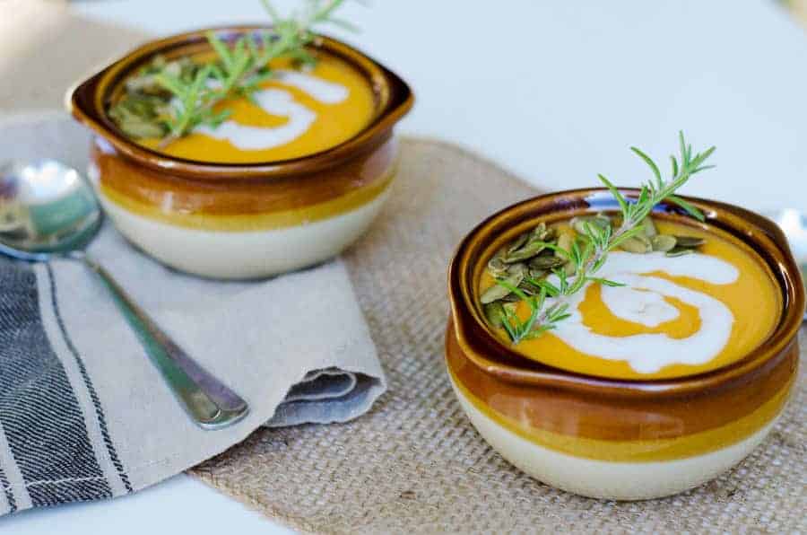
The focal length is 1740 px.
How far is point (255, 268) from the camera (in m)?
0.699
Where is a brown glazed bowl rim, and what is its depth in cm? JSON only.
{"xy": [200, 170], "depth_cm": 66.1}
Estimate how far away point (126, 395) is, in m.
0.630
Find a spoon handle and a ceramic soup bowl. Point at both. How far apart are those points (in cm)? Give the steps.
Spoon handle: pixel (177, 365), depth ≈ 64.5 cm
Ceramic soup bowl: pixel (242, 193), depth ≈ 67.1 cm
Offset in the image plane ≈ 6.8 cm
Depth offset = 67.1 − 64.5 = 2.6 cm
Straight-line distance = √(offset in the image plane² + depth offset²) = √(6.8² + 2.6²) = 7.3 cm
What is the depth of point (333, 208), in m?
0.689
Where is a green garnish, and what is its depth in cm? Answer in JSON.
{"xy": [586, 250], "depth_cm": 59.2}
